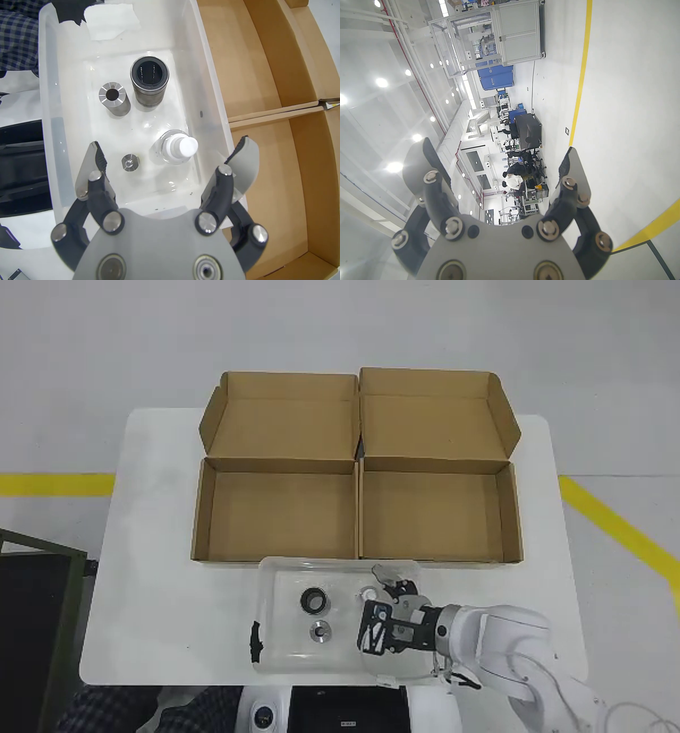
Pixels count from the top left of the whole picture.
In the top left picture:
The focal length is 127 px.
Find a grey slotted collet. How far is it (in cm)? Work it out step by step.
Position in the image: (114, 98)
Endpoints: (106, 107), (125, 89)
Span in pixels = sqrt((125 - 106)**2 + (107 - 89)**2) = 26 px
Real span ~ 3.6 cm
Depth = focal length * real span / span in pixels = 127 * 3.6 / 26 = 17.6 cm
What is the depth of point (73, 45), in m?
0.20
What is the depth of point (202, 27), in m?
0.15
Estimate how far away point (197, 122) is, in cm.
20.7
